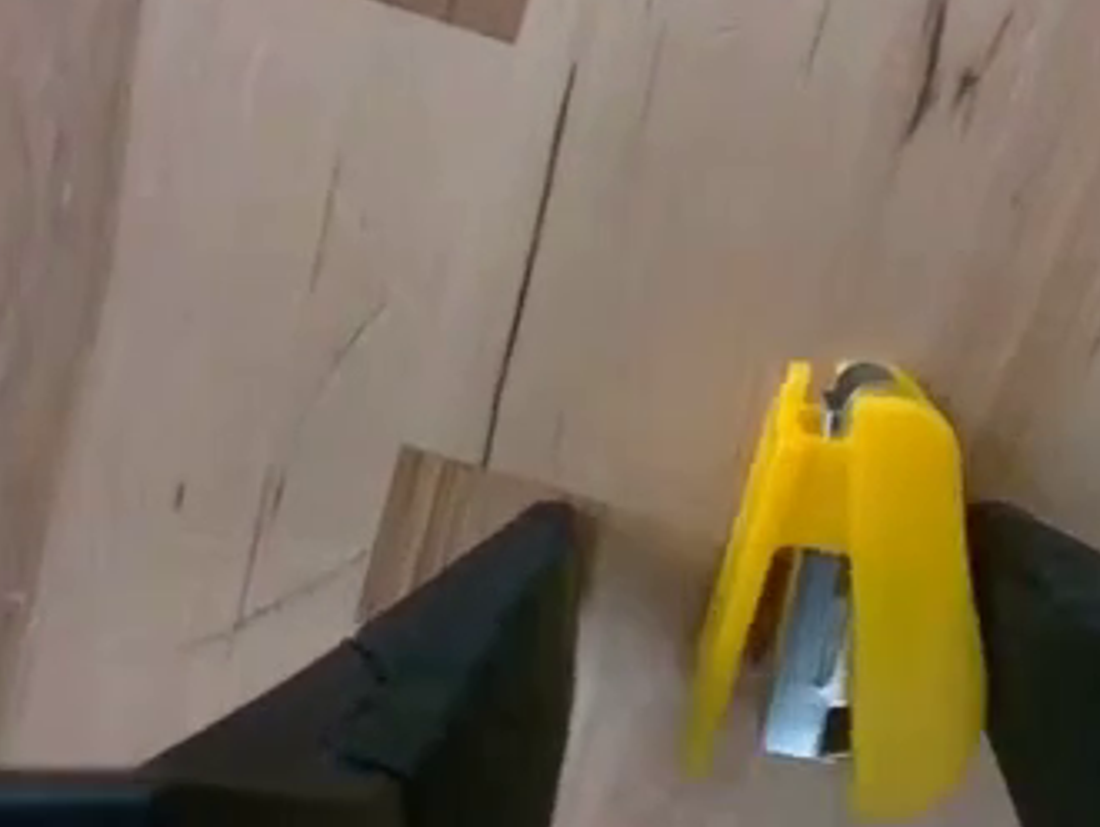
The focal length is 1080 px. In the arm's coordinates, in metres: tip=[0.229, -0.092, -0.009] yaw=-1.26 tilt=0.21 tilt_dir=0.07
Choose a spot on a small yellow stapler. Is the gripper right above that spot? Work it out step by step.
Small yellow stapler: pixel (855, 588)
Going straight down, the gripper lands at: (767, 568)
Error right in the image: about 0.004 m
Error up in the image: about 0.006 m
Image right, in the arm's axes = (cos(yaw), sin(yaw)) = (cos(-1.26), sin(-1.26)) = (0.306, -0.952)
Image up, in the arm's axes = (-sin(yaw), cos(yaw)) = (0.952, 0.306)
Move = error right * image right + error up * image up = 0.004 * (0.306, -0.952) + 0.006 * (0.952, 0.306) = (0.007, -0.002) m
Target = tip + move = (0.229, -0.092) + (0.007, -0.002) = (0.236, -0.094) m
Length of the move = sqrt(0.007^2 + (-0.002)^2) = 0.007 m
Lined up (within 0.02 m)? 0.007 < 0.02, so yes
